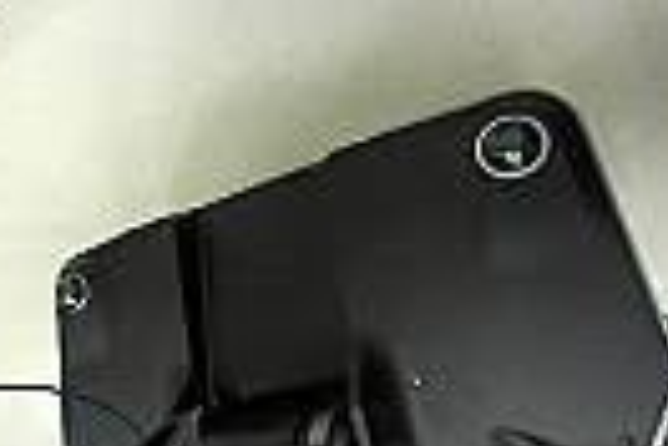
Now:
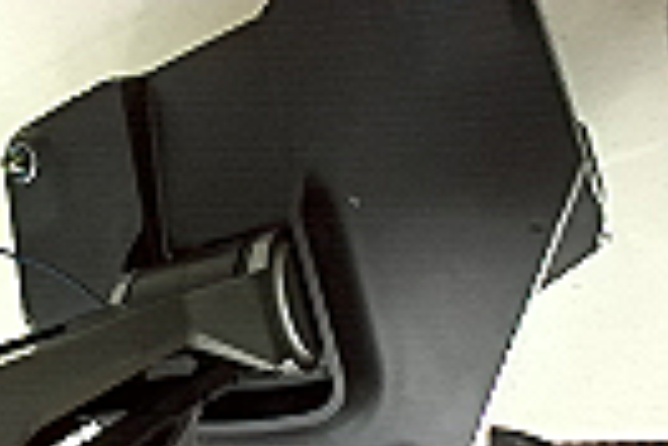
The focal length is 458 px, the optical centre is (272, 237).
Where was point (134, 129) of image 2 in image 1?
[186, 268]
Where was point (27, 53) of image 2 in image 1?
[84, 159]
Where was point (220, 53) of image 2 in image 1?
[274, 195]
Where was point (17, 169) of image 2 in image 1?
[68, 301]
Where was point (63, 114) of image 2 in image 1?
[117, 246]
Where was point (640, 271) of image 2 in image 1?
out of view
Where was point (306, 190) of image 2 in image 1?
[363, 361]
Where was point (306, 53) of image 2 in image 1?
[366, 218]
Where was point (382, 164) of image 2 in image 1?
[448, 344]
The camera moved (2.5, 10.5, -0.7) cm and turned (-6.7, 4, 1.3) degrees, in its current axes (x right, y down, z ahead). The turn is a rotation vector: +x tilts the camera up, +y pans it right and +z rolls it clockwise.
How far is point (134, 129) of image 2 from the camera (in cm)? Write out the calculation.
Same point in image 1: (186, 268)
Lens distortion: small
Corrected for the turn = (186, 268) rotated by (6.7, -4, -1.3) degrees = (153, 217)
Shift in y = 217 - 129 = 88 px
Pixels from centre = 217 - 237 = -20 px
Depth = (focal length * move down - pixels from centre * move ahead) / shift = (458 * 10.5 - (-20) * (-0.7)) / 88 = (4809 - 14) / 88 = 4795 / 88 = 54.5 cm
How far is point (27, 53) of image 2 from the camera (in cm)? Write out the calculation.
Same point in image 1: (84, 159)
Lens distortion: small
Corrected for the turn = (84, 159) rotated by (6.7, -4, -1.3) degrees = (37, 104)
Shift in y = 104 - 53 = 51 px
Pixels from centre = 104 - 237 = -133 px
Depth = (focal length * move down - pixels from centre * move ahead) / shift = (458 * 10.5 - (-133) * (-0.7)) / 51 = (4809 - 93.1) / 51 = 4715.9 / 51 = 92.5 cm
